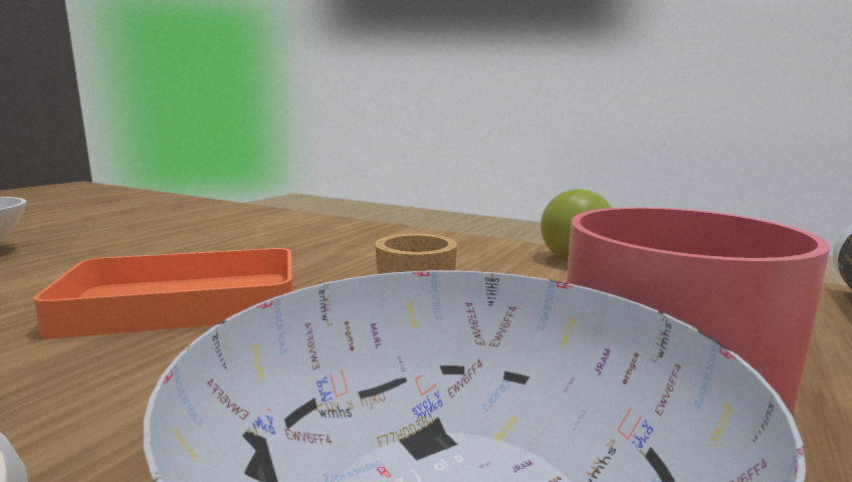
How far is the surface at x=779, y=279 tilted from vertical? 0°
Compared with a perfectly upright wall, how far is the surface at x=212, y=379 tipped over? 15°
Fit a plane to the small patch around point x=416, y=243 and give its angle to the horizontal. 88°
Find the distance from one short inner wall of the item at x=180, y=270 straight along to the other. 124 millimetres
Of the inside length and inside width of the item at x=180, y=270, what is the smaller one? 76 millimetres
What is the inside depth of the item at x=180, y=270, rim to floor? 18 millimetres
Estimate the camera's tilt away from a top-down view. 76°
